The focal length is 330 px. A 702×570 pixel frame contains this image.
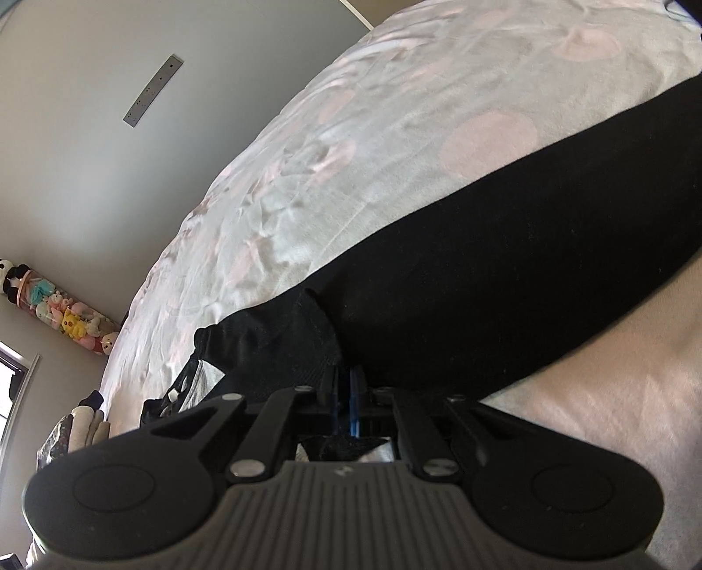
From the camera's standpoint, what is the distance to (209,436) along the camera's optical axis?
0.07 m

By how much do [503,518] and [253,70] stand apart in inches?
71.00

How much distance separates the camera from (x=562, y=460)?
0.167 feet

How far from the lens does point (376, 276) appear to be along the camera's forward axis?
0.632 ft

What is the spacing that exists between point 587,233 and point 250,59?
5.732 ft

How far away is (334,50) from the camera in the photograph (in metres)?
1.33

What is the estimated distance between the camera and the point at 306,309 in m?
0.21

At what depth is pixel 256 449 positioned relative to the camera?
0.206ft

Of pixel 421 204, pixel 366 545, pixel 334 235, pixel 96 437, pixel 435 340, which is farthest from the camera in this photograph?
pixel 96 437

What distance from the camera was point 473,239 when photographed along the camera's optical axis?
157 mm

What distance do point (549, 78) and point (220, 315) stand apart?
15.11 inches

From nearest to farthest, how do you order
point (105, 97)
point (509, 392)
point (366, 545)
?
point (366, 545) < point (509, 392) < point (105, 97)

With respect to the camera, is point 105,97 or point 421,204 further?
point 105,97

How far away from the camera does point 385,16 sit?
1.17 metres

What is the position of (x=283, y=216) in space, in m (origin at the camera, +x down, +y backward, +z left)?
(-0.087, -0.349, 0.068)

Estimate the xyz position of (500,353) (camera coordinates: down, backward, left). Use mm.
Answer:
(24, -123, -63)

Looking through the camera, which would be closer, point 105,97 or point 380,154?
point 380,154

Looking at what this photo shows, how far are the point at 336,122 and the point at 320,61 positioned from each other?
136.1 cm

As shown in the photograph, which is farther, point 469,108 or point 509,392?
point 469,108

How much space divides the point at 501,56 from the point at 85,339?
241.1 cm

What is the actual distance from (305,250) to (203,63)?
163.6 cm

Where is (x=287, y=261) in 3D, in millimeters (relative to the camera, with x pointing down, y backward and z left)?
(-30, -289, 51)

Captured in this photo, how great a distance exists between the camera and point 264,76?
53.28 inches
